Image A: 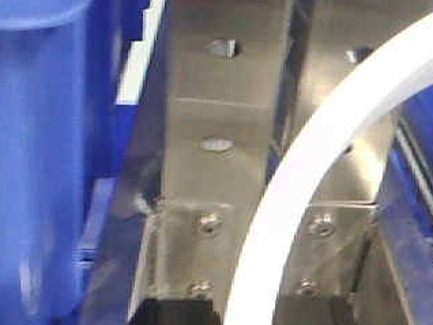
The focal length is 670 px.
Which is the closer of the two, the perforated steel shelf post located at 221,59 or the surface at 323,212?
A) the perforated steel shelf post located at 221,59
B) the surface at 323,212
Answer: A) the perforated steel shelf post located at 221,59
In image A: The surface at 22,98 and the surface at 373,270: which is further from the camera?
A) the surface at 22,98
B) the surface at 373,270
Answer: B) the surface at 373,270
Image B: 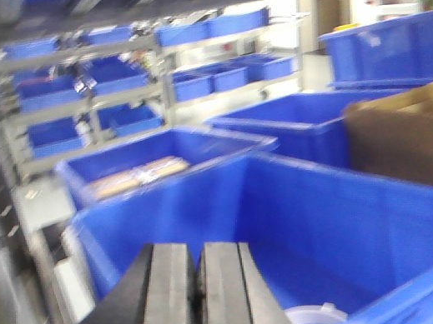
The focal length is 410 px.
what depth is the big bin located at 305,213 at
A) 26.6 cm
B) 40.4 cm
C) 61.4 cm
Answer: C) 61.4 cm
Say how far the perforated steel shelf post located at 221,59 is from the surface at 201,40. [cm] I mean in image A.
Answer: 1.1 cm
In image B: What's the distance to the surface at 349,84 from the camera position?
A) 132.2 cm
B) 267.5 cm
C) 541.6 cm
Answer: A) 132.2 cm
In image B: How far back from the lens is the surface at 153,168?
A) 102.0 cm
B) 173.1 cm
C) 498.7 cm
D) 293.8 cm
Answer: A) 102.0 cm
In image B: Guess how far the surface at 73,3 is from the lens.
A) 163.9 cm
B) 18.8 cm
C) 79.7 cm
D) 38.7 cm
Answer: C) 79.7 cm
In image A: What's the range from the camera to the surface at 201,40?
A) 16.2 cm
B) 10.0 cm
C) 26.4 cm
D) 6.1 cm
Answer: C) 26.4 cm
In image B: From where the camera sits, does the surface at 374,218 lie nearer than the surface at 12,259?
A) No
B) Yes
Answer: B) Yes
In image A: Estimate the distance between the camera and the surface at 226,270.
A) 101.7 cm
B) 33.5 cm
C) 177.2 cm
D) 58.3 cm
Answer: B) 33.5 cm
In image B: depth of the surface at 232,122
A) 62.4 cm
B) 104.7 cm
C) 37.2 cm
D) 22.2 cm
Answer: B) 104.7 cm
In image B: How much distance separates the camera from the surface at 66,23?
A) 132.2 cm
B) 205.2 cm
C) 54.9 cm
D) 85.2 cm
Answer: D) 85.2 cm
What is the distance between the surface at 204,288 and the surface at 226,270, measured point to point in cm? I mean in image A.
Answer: 1.5 cm
